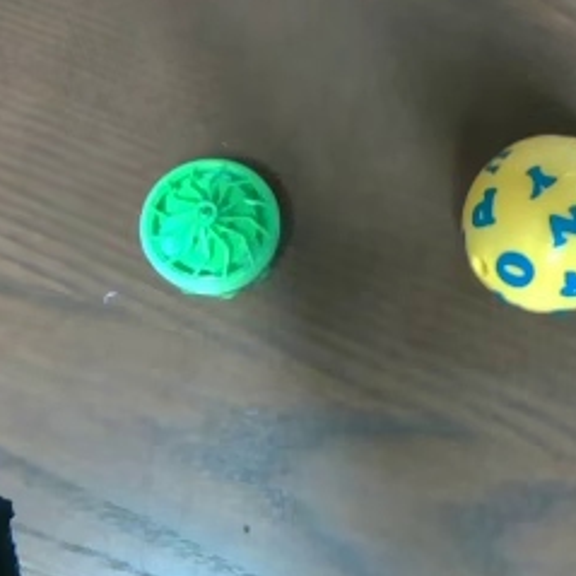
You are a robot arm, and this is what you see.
To tow the yellow ball closer to the centre of the photo, which side of it should the rope be tied to, left or right?
=> left
Someone behind the camera is looking at the yellow ball. Which way should they turn their head to see the green ridged toy, right or left?
=> left
